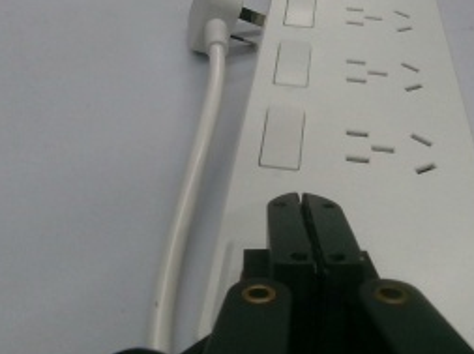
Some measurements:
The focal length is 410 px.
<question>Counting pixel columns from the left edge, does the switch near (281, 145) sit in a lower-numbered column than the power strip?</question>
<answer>yes</answer>
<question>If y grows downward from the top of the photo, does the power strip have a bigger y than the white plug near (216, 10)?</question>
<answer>yes</answer>
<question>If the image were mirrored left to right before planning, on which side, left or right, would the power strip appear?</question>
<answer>left</answer>
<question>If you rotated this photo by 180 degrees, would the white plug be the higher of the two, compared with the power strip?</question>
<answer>no</answer>
